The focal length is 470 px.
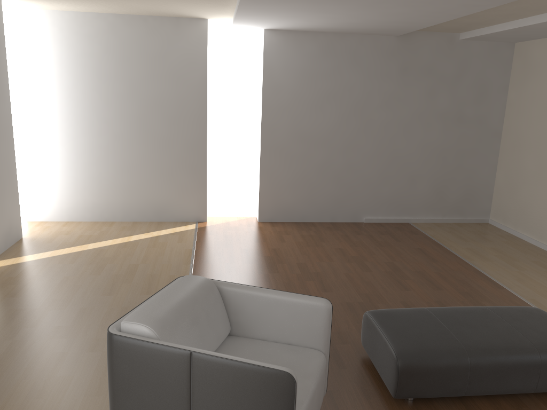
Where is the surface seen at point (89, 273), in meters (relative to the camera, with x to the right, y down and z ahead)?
(-1.75, 0.65, 4.51)

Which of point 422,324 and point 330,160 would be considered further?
point 330,160

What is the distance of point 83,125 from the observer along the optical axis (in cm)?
594

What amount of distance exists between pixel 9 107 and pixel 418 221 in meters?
5.36

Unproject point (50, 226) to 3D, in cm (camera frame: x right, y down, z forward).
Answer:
(-280, 27, 594)

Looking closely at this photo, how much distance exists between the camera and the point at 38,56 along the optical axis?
5.69 metres

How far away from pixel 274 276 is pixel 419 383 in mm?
2118

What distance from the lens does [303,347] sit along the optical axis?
2.61m

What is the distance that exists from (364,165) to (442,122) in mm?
1217

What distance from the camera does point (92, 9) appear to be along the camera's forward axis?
5.44m

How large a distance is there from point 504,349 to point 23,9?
19.7 ft

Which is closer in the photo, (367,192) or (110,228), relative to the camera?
(110,228)

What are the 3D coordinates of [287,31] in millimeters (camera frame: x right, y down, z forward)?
(172, -2194, 5979)

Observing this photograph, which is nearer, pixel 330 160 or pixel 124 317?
pixel 124 317

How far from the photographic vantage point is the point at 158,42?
5825mm

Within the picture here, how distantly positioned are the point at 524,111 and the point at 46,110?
6.08 meters

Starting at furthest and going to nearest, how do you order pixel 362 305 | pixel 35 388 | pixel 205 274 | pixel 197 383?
pixel 205 274 → pixel 362 305 → pixel 35 388 → pixel 197 383

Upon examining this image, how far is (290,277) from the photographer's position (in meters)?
4.59

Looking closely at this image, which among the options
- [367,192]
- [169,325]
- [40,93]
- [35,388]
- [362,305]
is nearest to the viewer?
[169,325]

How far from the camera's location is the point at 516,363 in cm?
272

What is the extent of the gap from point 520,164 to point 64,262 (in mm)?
5669

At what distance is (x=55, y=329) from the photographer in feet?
11.3

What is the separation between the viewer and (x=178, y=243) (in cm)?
549
